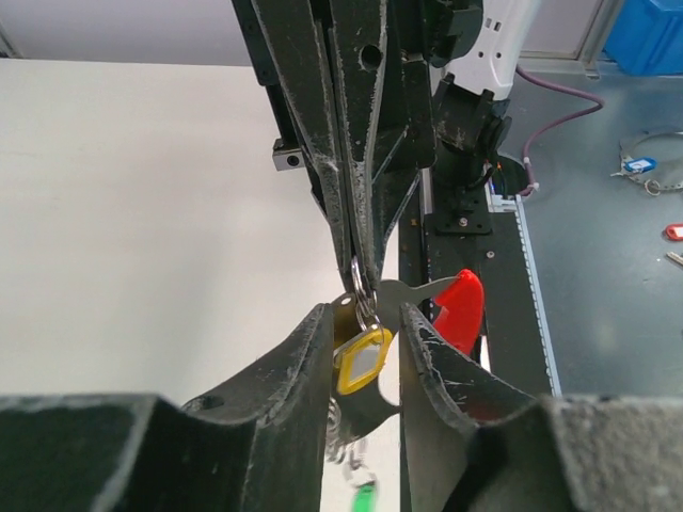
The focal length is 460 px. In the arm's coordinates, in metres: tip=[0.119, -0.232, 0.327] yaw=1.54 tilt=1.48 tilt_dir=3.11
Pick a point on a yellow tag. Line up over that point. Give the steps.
Yellow tag: pixel (359, 357)
Spot straight below the gripper: (364, 333)
Offset right in the image ≈ -0.002 m
Offset up in the image ≈ -0.005 m
Image right, in the arm's axes = (cos(yaw), sin(yaw)) = (cos(1.54), sin(1.54)) = (0.031, 1.000)
Image up, in the arm's axes = (-sin(yaw), cos(yaw)) = (-1.000, 0.031)
Move = offset right × image right + offset up × image up = -0.002 × (0.031, 1.000) + (-0.005) × (-1.000, 0.031) = (0.005, -0.002) m
New position = tip + move = (0.119, -0.232) + (0.005, -0.002) = (0.124, -0.234) m
Length of the move = √(0.005² + (-0.002)²) = 0.005 m
Lined up already (within 0.02 m)? 0.005 < 0.02, so yes
